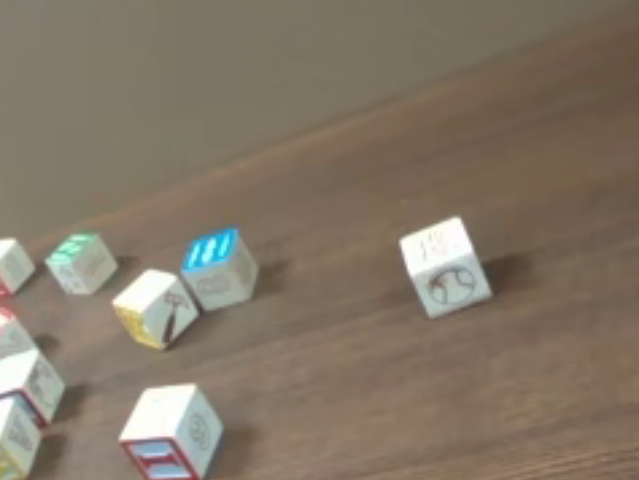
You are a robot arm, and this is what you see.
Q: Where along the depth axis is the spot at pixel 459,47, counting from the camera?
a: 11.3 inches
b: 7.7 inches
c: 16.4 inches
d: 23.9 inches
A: d
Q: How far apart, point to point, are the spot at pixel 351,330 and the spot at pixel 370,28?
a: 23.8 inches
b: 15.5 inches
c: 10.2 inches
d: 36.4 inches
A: c
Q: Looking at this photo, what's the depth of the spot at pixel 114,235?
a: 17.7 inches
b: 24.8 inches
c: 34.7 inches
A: b
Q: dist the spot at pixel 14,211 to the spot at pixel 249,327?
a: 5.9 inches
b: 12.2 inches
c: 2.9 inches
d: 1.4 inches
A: b
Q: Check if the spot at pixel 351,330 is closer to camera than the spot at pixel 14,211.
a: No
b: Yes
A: b
